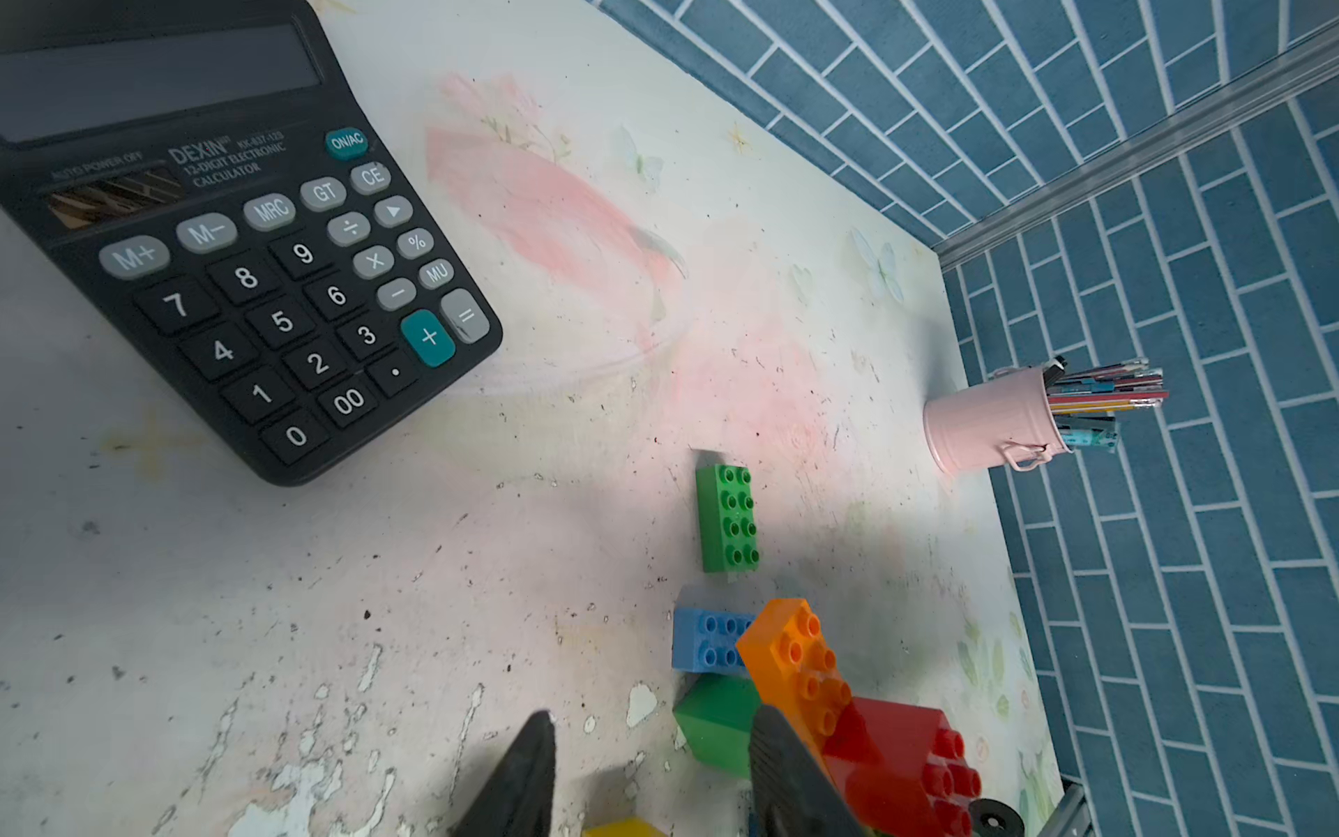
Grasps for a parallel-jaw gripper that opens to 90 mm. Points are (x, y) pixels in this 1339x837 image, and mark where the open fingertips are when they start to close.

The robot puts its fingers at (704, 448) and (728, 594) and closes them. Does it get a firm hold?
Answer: Yes

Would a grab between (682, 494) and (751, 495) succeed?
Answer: Yes

